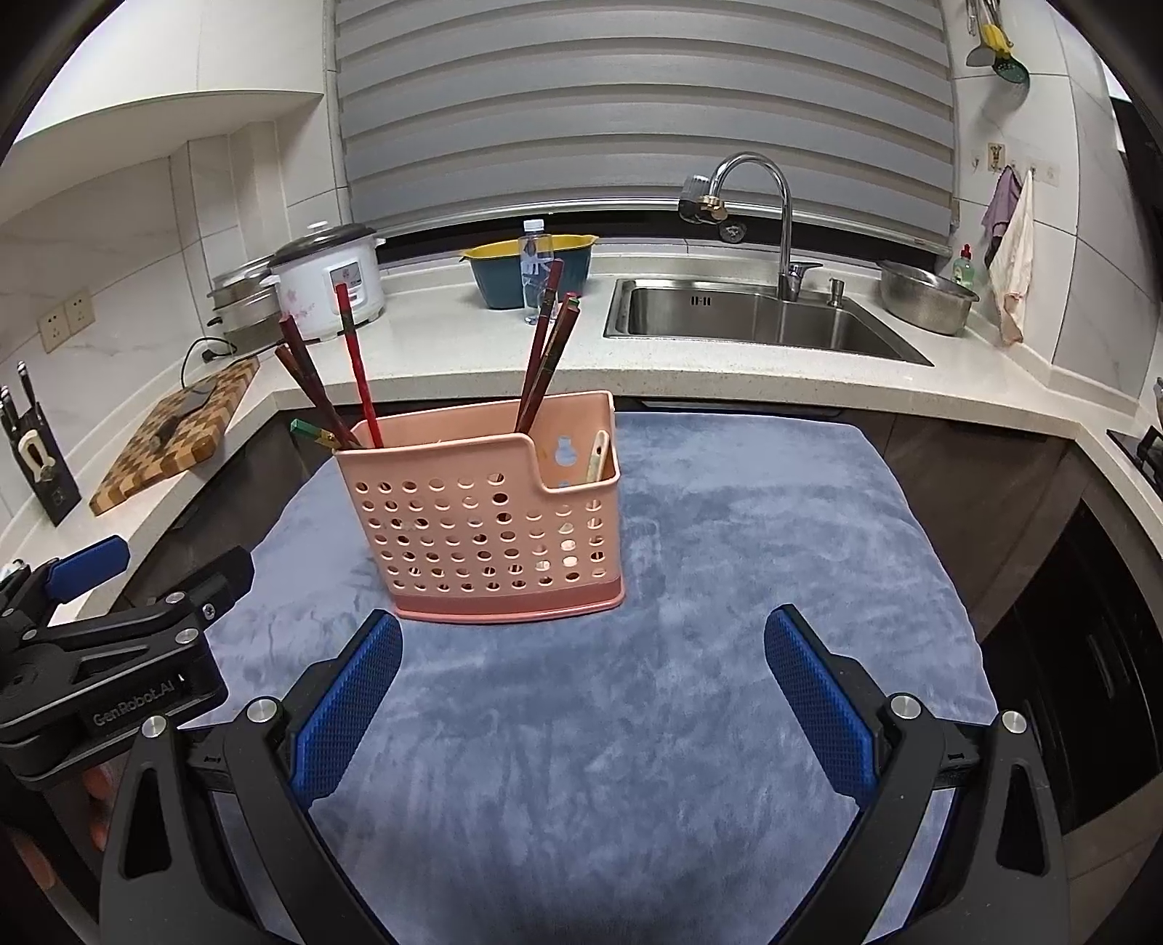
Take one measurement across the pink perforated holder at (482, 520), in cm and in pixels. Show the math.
Actual span ≈ 16.0 cm
Edge pixels: (472, 405), (497, 622)
Span in pixels = √((497 − 472)² + (622 − 405)²) = 218 px
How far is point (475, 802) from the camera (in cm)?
21.7
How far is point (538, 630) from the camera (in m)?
0.32
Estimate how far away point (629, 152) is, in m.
0.85
